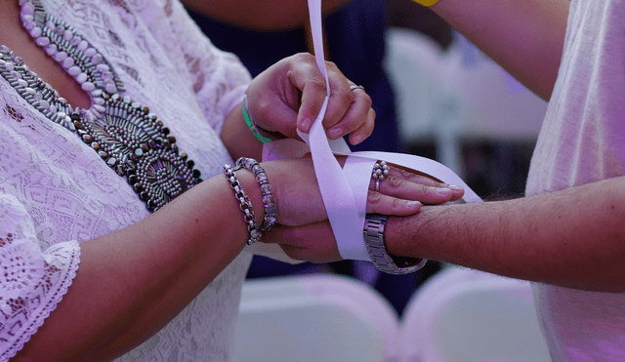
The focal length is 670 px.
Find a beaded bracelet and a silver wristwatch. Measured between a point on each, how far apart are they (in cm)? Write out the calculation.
Beaded bracelet: pixel (243, 205), depth ~ 53.3 cm
Silver wristwatch: pixel (381, 249), depth ~ 54.8 cm
Gap in the image plane ~ 11.6 cm
Depth gap = 54.8 - 53.3 = 1.5 cm
Total distance = sqrt(gap in the image plane**2 + depth gap**2) = sqrt(11.6**2 + 1.5**2) = 11.7 cm
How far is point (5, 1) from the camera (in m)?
0.56
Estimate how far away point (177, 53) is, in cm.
68.8
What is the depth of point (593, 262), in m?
0.46
